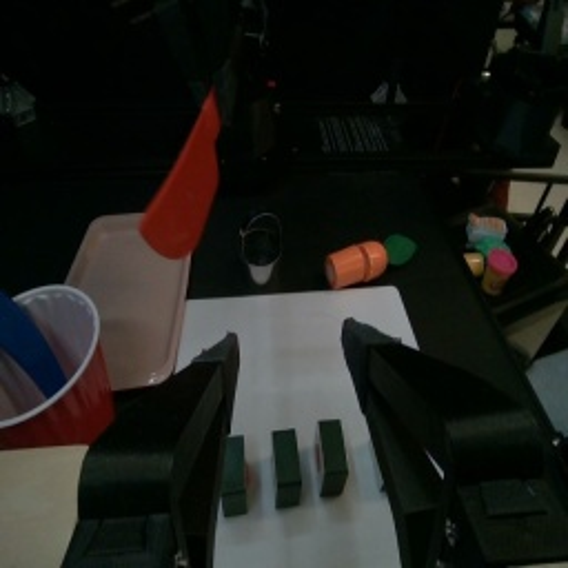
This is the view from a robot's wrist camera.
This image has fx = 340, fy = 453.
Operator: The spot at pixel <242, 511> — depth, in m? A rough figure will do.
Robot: The range from the camera to the spot at pixel <242, 511> is 0.26 metres.
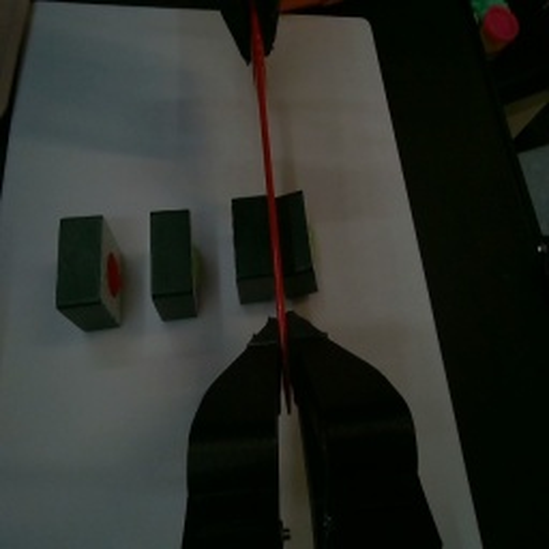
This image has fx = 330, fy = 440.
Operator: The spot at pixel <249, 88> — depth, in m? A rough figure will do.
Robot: The range from the camera to the spot at pixel <249, 88> is 0.22 metres.
